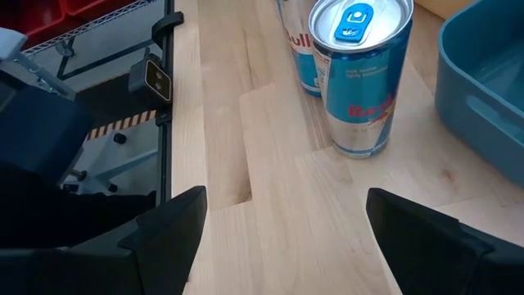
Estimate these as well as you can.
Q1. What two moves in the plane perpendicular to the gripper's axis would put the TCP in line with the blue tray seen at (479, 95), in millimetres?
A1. right: 122 / up: 30

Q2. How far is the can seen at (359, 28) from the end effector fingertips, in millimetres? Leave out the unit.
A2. 94

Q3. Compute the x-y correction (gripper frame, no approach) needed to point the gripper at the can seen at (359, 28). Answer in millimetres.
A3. right: 39 / up: 66

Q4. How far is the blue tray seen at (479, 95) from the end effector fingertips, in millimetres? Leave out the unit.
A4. 143

